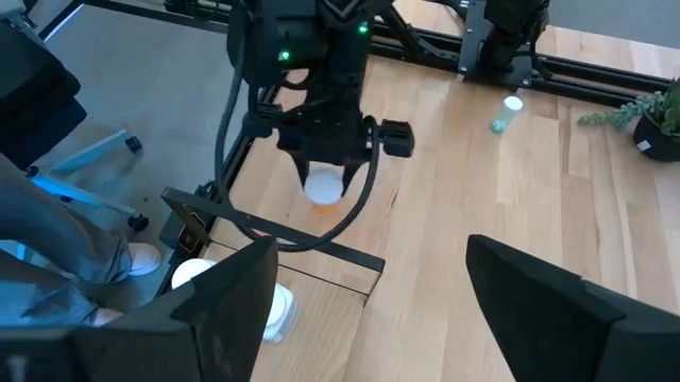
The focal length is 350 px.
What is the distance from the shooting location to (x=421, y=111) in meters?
0.585

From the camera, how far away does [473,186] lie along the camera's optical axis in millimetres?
519

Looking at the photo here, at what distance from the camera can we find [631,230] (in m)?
0.488

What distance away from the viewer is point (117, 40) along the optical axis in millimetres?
1832

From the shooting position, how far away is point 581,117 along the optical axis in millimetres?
587

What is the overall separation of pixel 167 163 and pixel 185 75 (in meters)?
0.514

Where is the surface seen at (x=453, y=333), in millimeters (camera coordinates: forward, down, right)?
(420, 177, 141)

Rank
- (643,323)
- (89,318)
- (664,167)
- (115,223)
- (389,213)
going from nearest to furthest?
(643,323)
(389,213)
(664,167)
(89,318)
(115,223)

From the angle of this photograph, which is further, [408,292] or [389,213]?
[389,213]

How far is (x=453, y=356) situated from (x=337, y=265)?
6.92 inches

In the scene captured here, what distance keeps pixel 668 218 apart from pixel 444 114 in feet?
1.173

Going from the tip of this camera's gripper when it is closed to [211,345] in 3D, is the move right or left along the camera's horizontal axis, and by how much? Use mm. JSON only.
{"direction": "left", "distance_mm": 35}

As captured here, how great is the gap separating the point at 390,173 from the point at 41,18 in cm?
238.5

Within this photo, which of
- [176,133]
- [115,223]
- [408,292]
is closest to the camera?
[408,292]

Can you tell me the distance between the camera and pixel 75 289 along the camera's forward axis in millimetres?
971

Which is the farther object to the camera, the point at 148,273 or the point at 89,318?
the point at 148,273

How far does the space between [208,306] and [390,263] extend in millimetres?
414

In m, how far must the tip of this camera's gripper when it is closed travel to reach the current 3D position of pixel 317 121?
0.229

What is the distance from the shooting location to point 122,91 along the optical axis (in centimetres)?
165.4

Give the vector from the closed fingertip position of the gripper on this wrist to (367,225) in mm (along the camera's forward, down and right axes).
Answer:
(376, 32, 31)

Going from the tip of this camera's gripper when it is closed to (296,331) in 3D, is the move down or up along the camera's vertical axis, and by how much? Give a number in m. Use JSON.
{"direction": "down", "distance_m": 0.137}

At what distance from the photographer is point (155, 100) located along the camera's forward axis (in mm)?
1627

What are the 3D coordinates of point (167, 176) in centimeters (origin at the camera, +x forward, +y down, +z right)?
(143.9, -5.2, -71.3)

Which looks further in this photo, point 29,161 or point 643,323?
point 29,161

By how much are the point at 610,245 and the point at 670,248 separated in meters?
0.083

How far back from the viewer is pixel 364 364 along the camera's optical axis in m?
0.402

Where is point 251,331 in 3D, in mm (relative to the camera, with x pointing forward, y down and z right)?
(87, 36, -22)
